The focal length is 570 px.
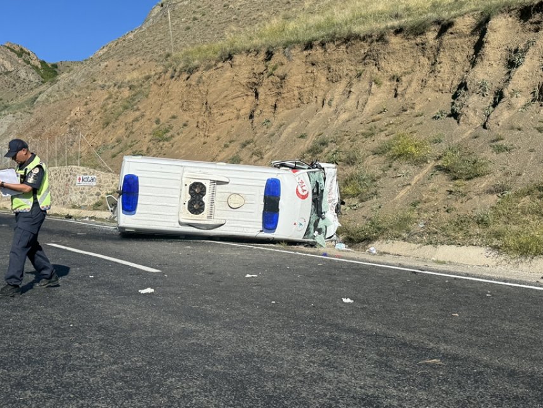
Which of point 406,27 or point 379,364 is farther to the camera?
point 406,27

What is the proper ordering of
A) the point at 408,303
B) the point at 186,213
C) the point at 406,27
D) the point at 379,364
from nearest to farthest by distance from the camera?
the point at 379,364, the point at 408,303, the point at 186,213, the point at 406,27

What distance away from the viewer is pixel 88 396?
3.48m

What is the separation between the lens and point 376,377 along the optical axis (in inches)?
157

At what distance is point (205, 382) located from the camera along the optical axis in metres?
3.78

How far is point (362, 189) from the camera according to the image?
17207 mm

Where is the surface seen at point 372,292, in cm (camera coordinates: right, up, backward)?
(126, -111, -721)

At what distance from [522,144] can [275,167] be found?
710cm

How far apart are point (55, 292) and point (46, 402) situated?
3562mm

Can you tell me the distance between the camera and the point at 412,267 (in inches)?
390

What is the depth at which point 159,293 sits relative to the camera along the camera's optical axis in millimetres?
6717

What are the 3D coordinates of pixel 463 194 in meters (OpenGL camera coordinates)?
(4.92, 0.24, -14.88)

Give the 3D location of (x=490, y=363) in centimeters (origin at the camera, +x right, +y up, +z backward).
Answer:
(165, -121, -441)

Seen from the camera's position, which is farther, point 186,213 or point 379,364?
point 186,213

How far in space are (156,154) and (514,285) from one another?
25.8 metres

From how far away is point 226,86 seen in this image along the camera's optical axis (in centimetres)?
3109

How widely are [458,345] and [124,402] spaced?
2.88 m

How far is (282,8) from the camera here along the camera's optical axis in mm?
44911

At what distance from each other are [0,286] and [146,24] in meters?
57.7

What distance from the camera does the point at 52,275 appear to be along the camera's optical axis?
702 centimetres

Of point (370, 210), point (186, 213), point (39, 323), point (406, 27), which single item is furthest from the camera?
point (406, 27)

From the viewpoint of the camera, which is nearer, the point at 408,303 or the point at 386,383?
the point at 386,383

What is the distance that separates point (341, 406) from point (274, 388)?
476mm
